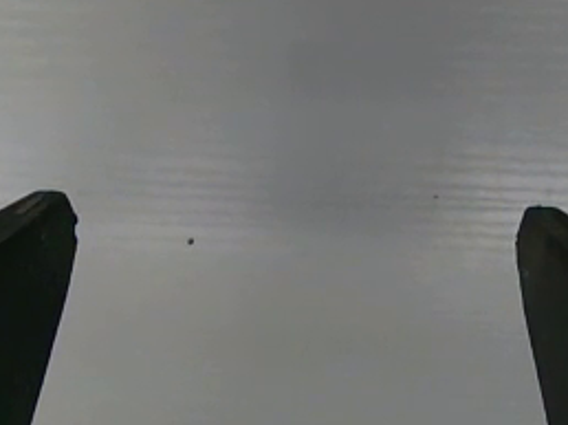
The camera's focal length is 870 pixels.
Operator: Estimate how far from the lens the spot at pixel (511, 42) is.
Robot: 25.7 cm.
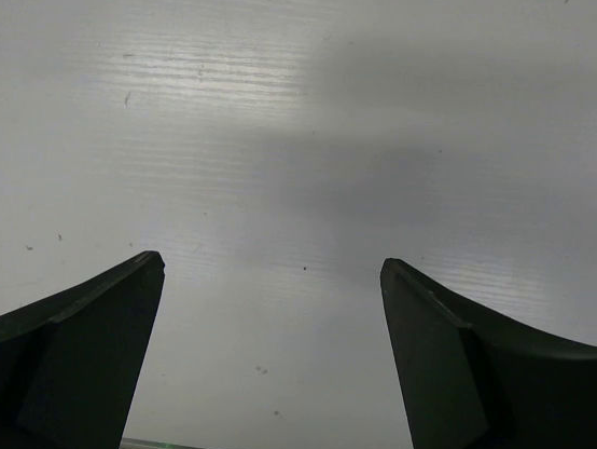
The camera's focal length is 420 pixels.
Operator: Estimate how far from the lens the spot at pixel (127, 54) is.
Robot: 25.3 cm.
